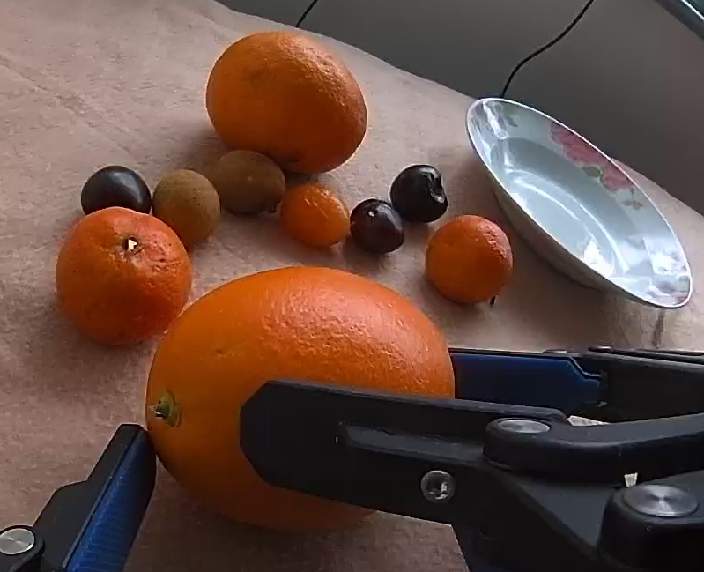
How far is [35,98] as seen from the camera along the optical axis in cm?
20.8

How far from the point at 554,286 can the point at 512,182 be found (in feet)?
0.261

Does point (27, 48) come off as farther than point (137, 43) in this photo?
No

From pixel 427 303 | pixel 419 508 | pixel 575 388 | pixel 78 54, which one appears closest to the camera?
pixel 419 508

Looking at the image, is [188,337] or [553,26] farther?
[553,26]

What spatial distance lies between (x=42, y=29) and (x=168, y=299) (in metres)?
0.220

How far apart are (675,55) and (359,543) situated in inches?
26.23

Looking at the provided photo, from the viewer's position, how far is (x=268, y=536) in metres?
0.131

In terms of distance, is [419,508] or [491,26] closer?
[419,508]

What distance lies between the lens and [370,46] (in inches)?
20.18

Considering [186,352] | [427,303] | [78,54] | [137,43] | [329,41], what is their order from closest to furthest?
[186,352] → [427,303] → [78,54] → [137,43] → [329,41]

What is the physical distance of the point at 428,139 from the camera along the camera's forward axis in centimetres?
32.4

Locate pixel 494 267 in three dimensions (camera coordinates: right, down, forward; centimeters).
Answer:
(5.9, -0.8, 21.7)

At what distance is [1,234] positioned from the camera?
15.5 cm

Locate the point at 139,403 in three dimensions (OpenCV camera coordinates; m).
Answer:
(-0.060, 0.033, 0.142)

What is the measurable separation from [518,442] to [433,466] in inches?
0.50

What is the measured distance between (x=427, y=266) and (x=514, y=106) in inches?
7.34

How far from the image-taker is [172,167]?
0.701 ft

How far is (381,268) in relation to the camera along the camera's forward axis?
0.747ft

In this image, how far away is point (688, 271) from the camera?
0.305 meters

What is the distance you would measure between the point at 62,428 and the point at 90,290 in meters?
0.038

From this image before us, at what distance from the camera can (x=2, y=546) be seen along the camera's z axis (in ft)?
0.206

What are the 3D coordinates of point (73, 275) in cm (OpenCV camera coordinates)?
(-7.5, -0.3, 13.3)
